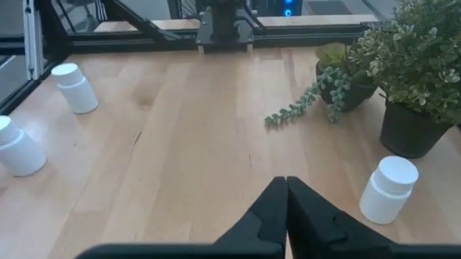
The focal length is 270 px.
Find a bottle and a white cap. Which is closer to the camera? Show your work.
Bottle: at (388, 191), depth ≈ 26.0 cm
White cap: at (67, 73), depth ≈ 39.7 cm
Comparison: 26.0 < 39.7
Closer to the camera: bottle
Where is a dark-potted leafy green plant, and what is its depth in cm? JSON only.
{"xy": [448, 66], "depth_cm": 23.5}
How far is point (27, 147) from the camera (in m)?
0.332
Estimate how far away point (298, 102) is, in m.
0.426
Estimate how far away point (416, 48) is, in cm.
23.7
